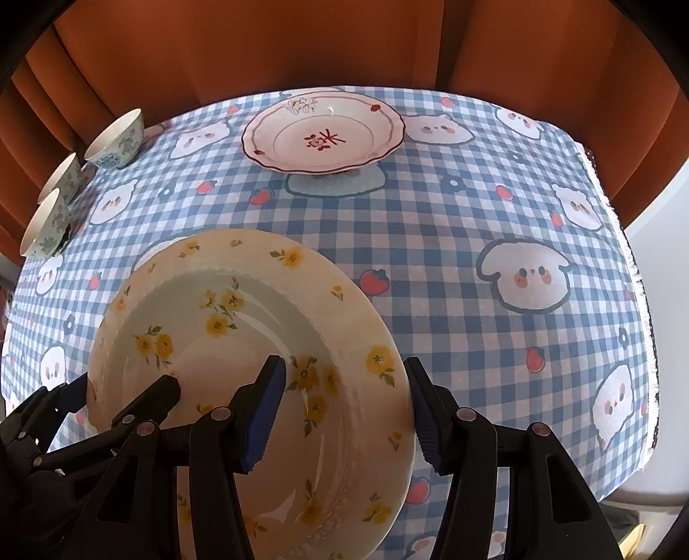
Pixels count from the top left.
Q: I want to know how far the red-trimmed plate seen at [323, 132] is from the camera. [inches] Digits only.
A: 10.7
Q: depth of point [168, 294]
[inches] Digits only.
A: 5.0
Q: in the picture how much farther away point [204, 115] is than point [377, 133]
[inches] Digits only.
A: 2.7
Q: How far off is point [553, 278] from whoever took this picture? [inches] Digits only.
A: 8.0
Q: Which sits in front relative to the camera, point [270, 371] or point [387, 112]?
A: point [270, 371]
